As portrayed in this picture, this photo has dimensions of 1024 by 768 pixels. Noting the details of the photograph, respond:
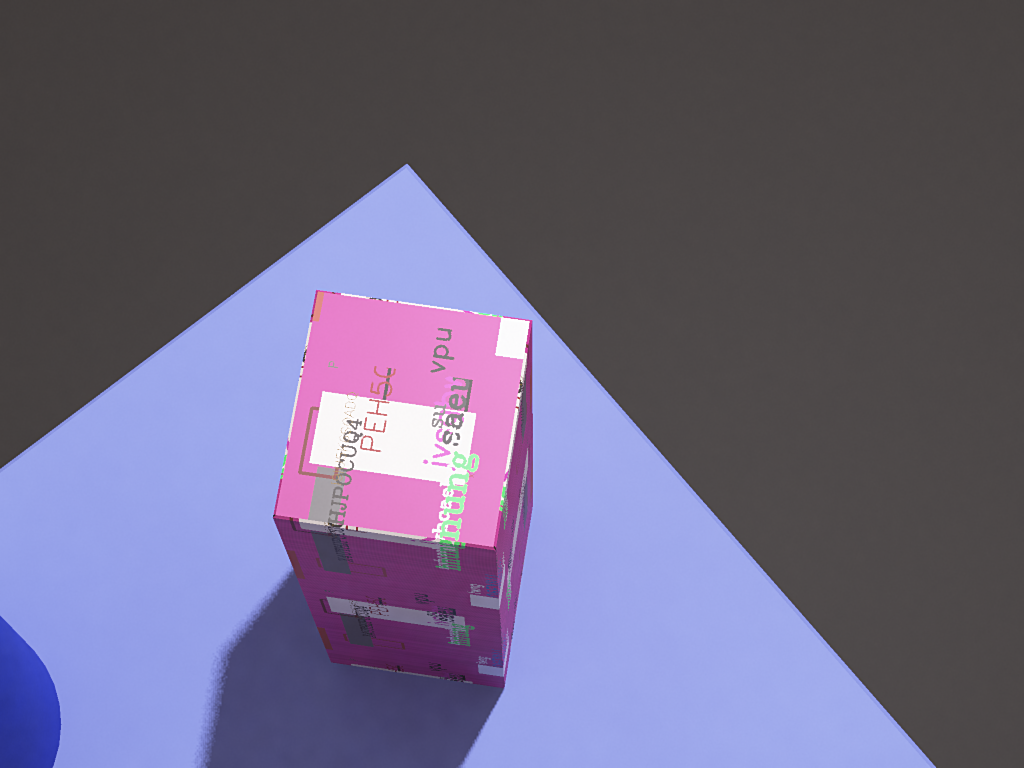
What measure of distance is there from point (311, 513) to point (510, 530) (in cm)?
9.3

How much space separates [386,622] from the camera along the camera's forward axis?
2.768 ft

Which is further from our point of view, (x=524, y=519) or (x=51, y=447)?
(x=51, y=447)

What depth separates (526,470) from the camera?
0.85m

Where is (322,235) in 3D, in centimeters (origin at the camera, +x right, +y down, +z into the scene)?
(-7.8, -6.1, 98.7)

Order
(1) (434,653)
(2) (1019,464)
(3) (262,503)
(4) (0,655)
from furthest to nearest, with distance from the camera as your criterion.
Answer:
(2) (1019,464) → (3) (262,503) → (1) (434,653) → (4) (0,655)

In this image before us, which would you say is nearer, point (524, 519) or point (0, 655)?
point (0, 655)

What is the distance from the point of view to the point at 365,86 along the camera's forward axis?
1.79 m

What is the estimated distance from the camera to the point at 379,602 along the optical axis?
0.81 meters

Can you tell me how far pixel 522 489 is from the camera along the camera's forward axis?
83.9cm

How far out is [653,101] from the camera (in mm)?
1786

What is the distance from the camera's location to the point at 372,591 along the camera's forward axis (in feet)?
2.62

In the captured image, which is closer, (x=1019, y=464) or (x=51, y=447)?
(x=51, y=447)

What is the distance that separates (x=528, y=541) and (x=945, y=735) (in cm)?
77.1

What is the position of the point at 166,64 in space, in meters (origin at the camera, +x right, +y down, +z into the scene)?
(-0.258, -0.239, 1.800)

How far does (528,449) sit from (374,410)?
11.9 centimetres

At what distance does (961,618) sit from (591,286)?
0.35 m

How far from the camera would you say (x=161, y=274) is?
1.75m

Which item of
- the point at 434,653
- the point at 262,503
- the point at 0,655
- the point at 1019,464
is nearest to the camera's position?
the point at 0,655

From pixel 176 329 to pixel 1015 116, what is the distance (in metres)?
0.64

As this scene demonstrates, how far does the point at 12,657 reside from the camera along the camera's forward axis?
2.769 ft

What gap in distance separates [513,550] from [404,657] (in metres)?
0.09

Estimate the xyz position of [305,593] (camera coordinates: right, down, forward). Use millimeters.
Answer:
(-70, 71, 819)
